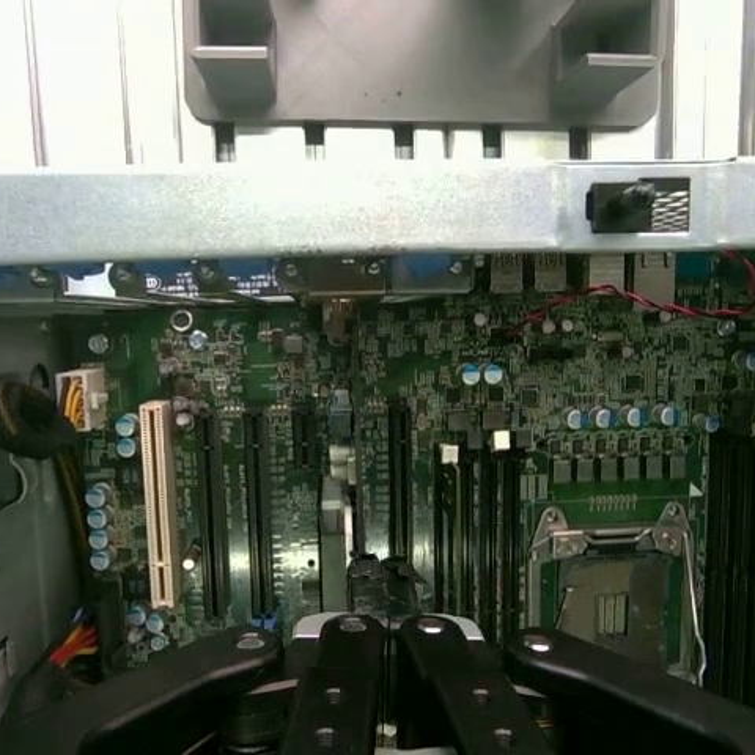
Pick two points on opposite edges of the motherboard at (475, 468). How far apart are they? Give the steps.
Real span ≈ 27.4 cm
Opposite edges: (85, 472), (708, 467)
Apparent span = √((708 − 85)² + (472 − 467)²) = 623 px
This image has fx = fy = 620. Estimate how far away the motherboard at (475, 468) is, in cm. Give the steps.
Distance = focal length × real span / apparent span = 620 × 27.4 / 623 = 27.3 cm
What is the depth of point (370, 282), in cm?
15.4
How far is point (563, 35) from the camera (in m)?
0.26
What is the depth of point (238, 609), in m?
0.27
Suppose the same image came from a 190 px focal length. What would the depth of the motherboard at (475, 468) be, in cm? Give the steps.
Distance = focal length × real span / apparent span = 190 × 27.4 / 623 = 8.4 cm
